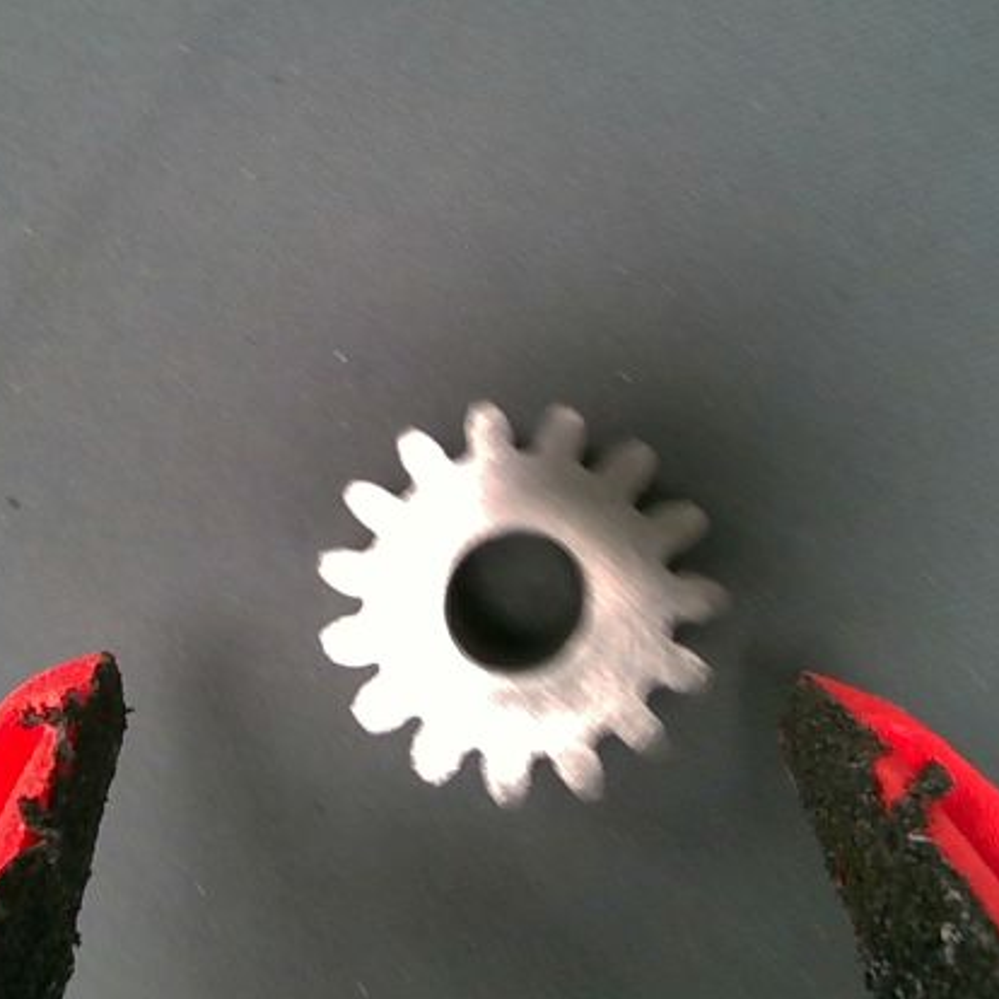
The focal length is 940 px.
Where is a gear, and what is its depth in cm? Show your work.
Location: (553, 708)
Edge pixels: (372, 732), (653, 474)
Size in pixels = sqrt((653 - 372)^2 + (732 - 474)^2) = 381 px
Physical size: about 4.6 cm
Depth = focal length * physical size / size in pixels = 940 * 4.6 / 381 = 11.3 cm
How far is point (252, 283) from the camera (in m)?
0.12
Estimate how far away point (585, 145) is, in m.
0.12
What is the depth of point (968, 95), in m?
0.11
